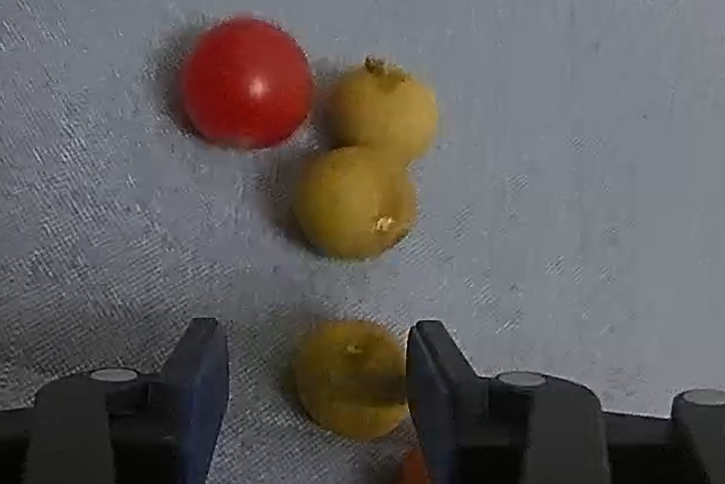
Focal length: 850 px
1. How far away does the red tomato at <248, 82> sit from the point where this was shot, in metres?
About 0.19 metres
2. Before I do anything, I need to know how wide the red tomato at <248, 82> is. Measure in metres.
About 0.03 metres
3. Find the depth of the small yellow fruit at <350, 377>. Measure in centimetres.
About 17 centimetres
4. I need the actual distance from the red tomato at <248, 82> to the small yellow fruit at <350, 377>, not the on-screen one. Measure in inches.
About 3 inches
